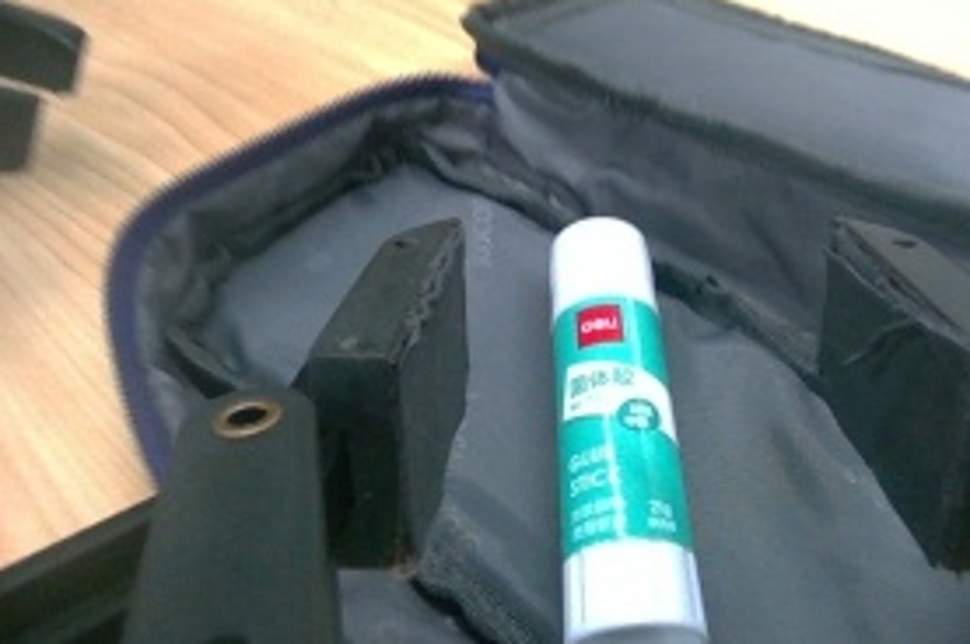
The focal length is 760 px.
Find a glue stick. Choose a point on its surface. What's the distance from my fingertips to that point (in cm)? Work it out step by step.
Where the fingertips would meet: pixel (640, 278), depth ≈ 11.2 cm
Glue stick: pixel (635, 610), depth ≈ 12.7 cm
Forward = object depth - fingertip depth = 12.7 - 11.2 = 1.5 cm
Right of the fingertips ≈ 0.1 cm
Down from the fingertips ≈ 5.7 cm
Distance = sqrt(forward^2 + right^2 + down^2) = sqrt(1.5^2 + 0.1^2 + 5.7^2) = 5.9 cm
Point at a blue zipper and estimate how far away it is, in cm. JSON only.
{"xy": [253, 155], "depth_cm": 20.8}
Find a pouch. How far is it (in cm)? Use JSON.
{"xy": [681, 117], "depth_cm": 20.4}
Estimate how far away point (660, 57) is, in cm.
23.7
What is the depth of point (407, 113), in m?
0.237
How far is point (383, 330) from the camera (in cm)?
7.3
